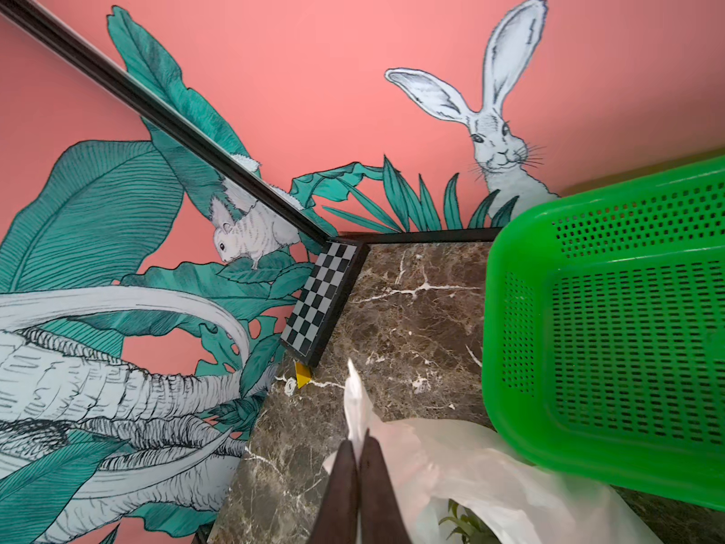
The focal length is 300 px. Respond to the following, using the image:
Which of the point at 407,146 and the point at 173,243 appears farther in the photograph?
the point at 173,243

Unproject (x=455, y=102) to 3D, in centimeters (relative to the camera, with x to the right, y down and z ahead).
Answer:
(11.1, -18.8, 37.2)

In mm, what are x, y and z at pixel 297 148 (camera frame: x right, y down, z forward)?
(-122, -213, 568)

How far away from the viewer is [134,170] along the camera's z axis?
58.2 centimetres

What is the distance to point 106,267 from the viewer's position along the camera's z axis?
0.551m

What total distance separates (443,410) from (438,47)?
0.427 metres

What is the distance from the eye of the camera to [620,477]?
239 mm

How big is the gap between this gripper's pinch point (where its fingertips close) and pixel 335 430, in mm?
514

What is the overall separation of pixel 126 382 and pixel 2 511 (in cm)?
23.1

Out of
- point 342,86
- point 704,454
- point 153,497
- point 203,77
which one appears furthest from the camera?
point 153,497

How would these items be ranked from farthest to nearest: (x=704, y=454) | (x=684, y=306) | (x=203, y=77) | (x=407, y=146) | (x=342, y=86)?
(x=203, y=77), (x=407, y=146), (x=342, y=86), (x=684, y=306), (x=704, y=454)

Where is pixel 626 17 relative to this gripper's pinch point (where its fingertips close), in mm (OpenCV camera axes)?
(212, -242, 160)

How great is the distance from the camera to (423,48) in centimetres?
33.3

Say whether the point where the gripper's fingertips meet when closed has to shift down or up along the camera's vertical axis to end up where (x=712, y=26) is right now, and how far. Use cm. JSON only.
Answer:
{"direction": "up", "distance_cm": 22.5}

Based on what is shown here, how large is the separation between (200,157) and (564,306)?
2.376 ft

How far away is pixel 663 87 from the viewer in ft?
0.931

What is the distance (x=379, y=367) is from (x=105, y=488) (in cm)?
56.9

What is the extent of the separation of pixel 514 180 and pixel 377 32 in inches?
10.00

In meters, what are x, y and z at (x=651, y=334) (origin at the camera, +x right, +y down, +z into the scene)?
(0.310, 0.063, 0.334)

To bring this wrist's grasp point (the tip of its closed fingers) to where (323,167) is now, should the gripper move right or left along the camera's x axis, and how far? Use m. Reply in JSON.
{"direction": "left", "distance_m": 0.073}

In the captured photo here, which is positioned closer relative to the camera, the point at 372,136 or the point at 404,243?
the point at 372,136

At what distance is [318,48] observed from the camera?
37.7 cm

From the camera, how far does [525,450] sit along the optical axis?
0.282 m

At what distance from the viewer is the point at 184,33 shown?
1.417 ft

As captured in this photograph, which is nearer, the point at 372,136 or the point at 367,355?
the point at 372,136

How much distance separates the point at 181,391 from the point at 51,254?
33.3 cm

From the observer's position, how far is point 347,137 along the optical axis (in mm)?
494
